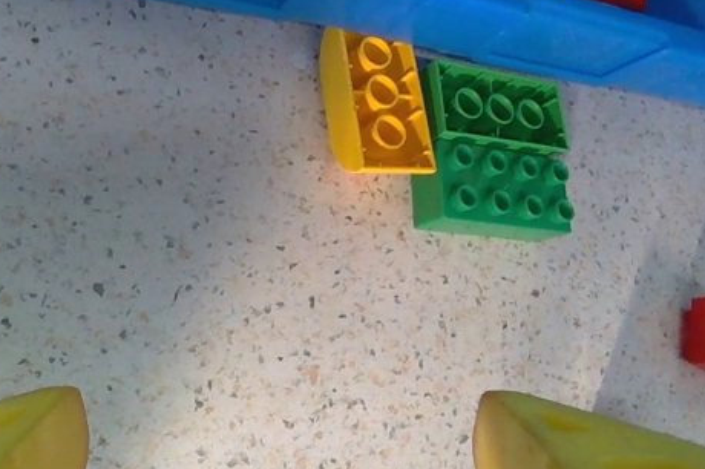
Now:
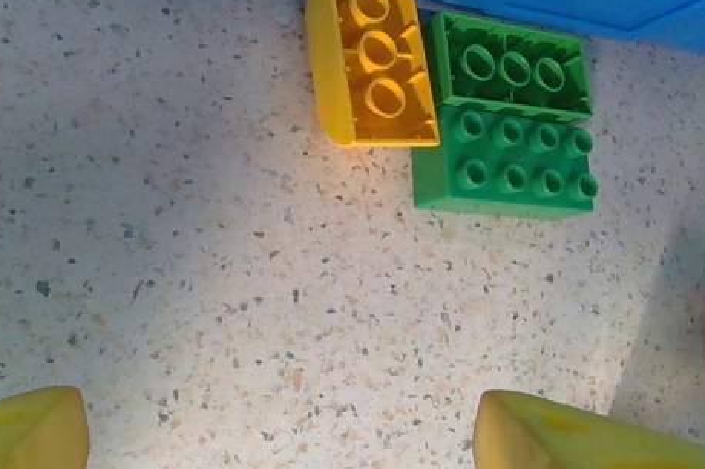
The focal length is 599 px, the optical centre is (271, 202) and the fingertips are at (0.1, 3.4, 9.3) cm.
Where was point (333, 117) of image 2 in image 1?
[344, 147]
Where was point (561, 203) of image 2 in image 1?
[542, 224]
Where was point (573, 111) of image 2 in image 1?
[552, 145]
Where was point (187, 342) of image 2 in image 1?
[219, 339]
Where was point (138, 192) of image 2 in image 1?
[178, 209]
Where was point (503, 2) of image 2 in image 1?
[489, 52]
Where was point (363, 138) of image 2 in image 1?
[370, 165]
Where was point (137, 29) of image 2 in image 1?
[177, 72]
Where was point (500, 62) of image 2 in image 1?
[487, 102]
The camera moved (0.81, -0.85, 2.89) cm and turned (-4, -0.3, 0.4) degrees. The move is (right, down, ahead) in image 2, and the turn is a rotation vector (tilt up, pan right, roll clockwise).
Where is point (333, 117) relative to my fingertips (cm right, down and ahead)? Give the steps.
Match in image 1: (344, 147)
Lens distortion: small
With the camera's turn undone = (344, 147) rotated by (4, 0.3, -0.4) degrees = (347, 104)
Parallax in x = 347 − 333 = 14 px
Pixels from centre = 347 − 271 = 76 px
Depth = (focal length × move right − pixels from centre × move ahead) / parallax = (599 × 0.81 − 76 × 2.89) / 14 = (485.19 − 219.64) / 14 = 265.55 / 14 = 19.0 cm
Right of the camera = (x − centre x) × depth / focal length = (333 − 271) × 19.0 / 599 = 2.0 cm
Down from the camera = (y − centre y) × depth / focal length = (117 − 202) × 19.0 / 599 = -2.7 cm
From the fingertips = (right, down, depth) − fingertips = (2.0, -2.7, 19.0) − (0.1, 3.4, 9.3) = (1.9, -6.1, 9.7) cm
Between the fingers? no
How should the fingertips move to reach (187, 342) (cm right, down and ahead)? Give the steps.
Match in image 1: (219, 339)
Lens distortion: small
With the camera's turn undone = (219, 339) rotated by (4, 0.3, -0.4) degrees = (224, 296)
Parallax in y = 296 − 342 = -46 px
Pixels from centre = 296 − 202 = 94 px
Depth = (focal length × move down − pixels from centre × move ahead) / parallax = (599 × (-0.85) − 94 × 2.89) / (-46) = (-509.15 − 271.66) / (-46) = -780.81 / (-46) = 17.0 cm
Right of the camera = (x − centre x) × depth / focal length = (187 − 271) × 17.0 / 599 = -2.4 cm
Down from the camera = (y − centre y) × depth / focal length = (342 − 202) × 17.0 / 599 = 4.0 cm
From the fingertips = (right, down, depth) − fingertips = (-2.4, 4.0, 17.0) − (0.1, 3.4, 9.3) = (-2.5, 0.6, 7.7) cm
Between the fingers? no
